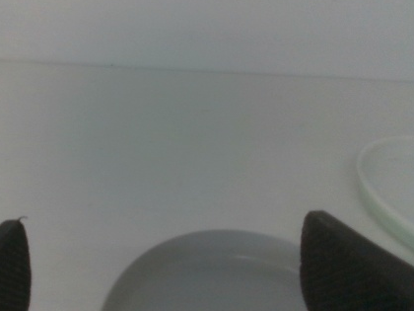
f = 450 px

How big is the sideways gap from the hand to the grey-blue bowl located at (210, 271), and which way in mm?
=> I'd say 40 mm to the right.
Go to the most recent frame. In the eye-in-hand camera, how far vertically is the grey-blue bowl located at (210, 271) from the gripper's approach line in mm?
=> 137 mm down in the wrist view.
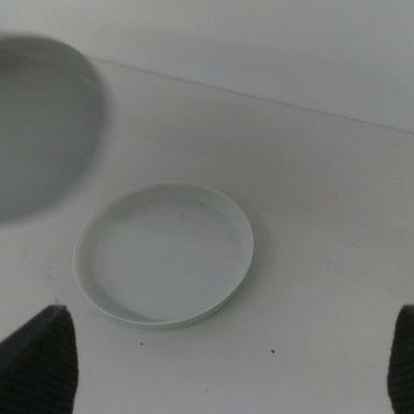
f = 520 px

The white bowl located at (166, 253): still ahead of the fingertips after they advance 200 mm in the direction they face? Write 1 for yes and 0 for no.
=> 1
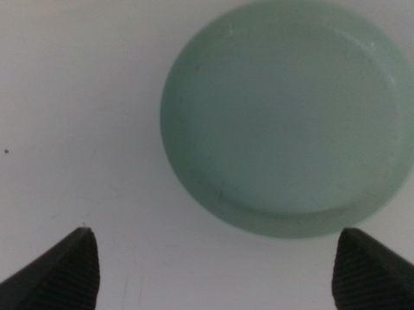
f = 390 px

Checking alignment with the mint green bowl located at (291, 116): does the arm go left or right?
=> My answer: right.
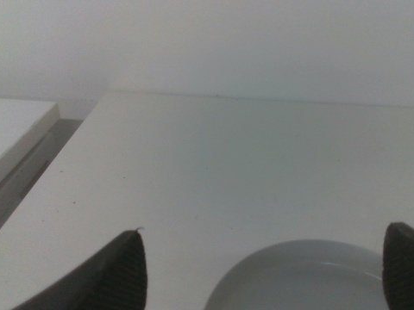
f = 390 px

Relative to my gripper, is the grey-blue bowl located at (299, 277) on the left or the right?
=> Right!
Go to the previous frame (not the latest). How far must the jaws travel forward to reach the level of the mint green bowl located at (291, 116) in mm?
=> That'd be 190 mm.
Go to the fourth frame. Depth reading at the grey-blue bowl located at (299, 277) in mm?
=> The grey-blue bowl located at (299, 277) sits about 323 mm away.
